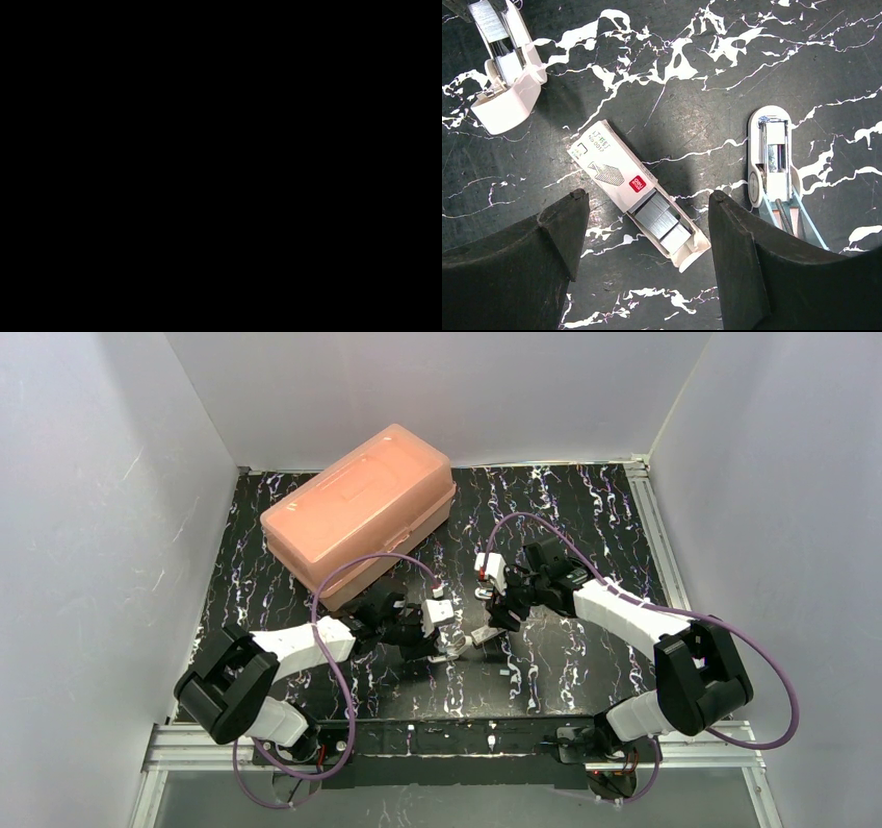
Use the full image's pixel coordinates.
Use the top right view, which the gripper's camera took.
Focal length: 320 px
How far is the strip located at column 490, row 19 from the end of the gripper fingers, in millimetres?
136 mm
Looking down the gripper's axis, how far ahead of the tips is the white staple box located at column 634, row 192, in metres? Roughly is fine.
0.03 m
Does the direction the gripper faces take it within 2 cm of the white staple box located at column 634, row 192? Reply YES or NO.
NO
